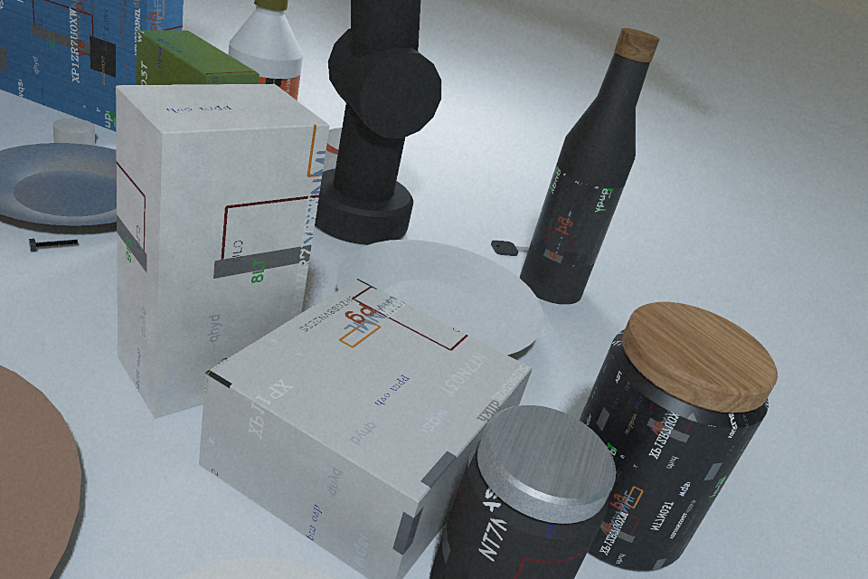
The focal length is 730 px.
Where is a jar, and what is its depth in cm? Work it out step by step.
Pixel: (527, 499)
Edge pixels: (460, 483), (598, 529)
Size in the image = √((598 − 460)² + (529 − 483)²) = 145 px
Actual size ≈ 6.3 cm
Distance from the camera = focal length × actual size ÷ size in the image = 730 × 6.3 ÷ 145 = 31.7 cm
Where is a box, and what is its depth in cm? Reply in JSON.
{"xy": [356, 423], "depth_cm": 36.7}
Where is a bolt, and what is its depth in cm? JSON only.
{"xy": [50, 243], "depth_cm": 55.0}
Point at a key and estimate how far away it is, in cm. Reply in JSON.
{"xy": [506, 248], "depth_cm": 71.7}
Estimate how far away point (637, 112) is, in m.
1.282
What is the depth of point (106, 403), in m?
0.434
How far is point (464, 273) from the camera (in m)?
0.638
